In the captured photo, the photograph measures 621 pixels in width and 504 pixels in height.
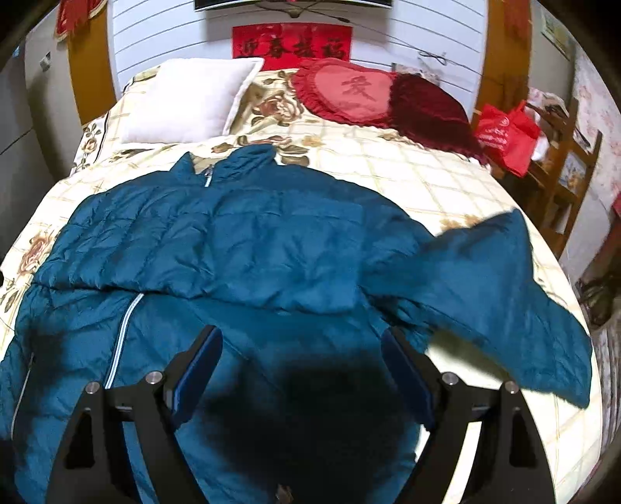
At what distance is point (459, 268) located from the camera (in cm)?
14.3

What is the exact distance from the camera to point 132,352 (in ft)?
0.538

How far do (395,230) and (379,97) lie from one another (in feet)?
2.547

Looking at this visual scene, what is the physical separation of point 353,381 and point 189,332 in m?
0.137

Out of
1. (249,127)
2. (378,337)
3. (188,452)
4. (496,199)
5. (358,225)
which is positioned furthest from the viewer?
(249,127)

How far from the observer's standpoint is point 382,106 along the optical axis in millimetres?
709

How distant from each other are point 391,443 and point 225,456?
0.116m

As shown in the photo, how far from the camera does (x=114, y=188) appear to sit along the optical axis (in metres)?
0.332

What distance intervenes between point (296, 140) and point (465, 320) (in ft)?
1.698

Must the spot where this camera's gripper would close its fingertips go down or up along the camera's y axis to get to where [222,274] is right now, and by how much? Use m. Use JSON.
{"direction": "up", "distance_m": 0.028}

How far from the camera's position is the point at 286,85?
2.391 feet

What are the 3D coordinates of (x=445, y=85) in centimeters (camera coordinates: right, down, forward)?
(66.0, -81.5, 69.4)

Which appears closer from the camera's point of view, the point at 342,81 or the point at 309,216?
the point at 309,216

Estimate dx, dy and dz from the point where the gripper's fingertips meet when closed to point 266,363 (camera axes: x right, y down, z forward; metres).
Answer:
(-0.026, 0.037, 0.036)

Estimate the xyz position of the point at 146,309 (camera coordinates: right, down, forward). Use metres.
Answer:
(-0.150, 0.043, 0.195)

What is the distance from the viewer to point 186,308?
19.7 centimetres

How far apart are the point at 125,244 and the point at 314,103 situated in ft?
2.739

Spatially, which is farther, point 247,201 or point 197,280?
point 247,201

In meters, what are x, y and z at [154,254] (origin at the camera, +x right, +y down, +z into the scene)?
(-0.153, -0.011, 0.217)

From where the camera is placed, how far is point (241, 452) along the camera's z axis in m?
0.121

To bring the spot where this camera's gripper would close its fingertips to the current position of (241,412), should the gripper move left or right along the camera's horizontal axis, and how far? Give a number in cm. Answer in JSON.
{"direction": "left", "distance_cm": 4.3}

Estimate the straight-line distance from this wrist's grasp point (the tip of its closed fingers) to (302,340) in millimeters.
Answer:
52

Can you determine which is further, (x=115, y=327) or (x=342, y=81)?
(x=342, y=81)

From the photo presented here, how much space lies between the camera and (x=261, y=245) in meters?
0.226

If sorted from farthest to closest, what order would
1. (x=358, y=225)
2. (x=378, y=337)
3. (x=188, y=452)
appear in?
1. (x=358, y=225)
2. (x=378, y=337)
3. (x=188, y=452)

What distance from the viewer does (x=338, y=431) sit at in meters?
0.133

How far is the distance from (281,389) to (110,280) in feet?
0.682
